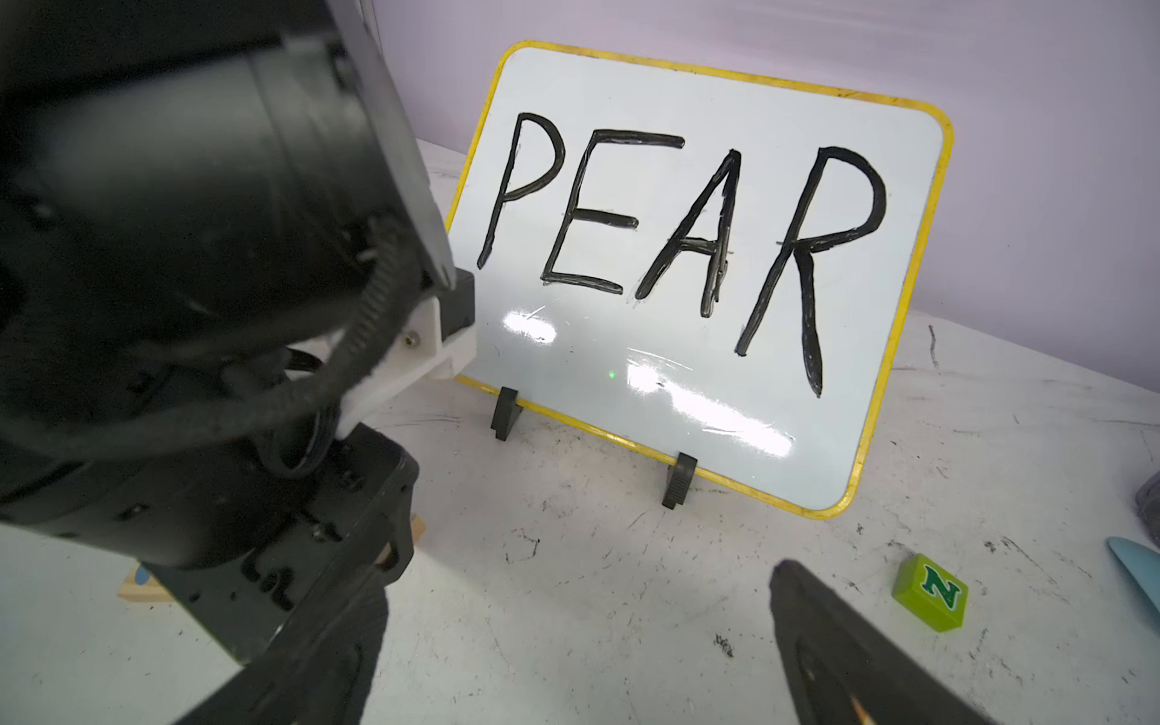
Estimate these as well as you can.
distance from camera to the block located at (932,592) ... 26 cm
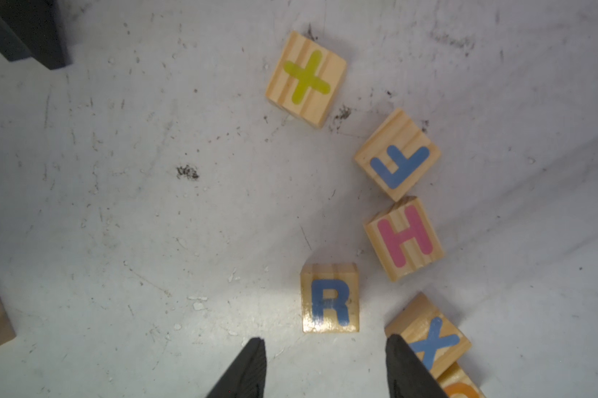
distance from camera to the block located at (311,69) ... 11 cm
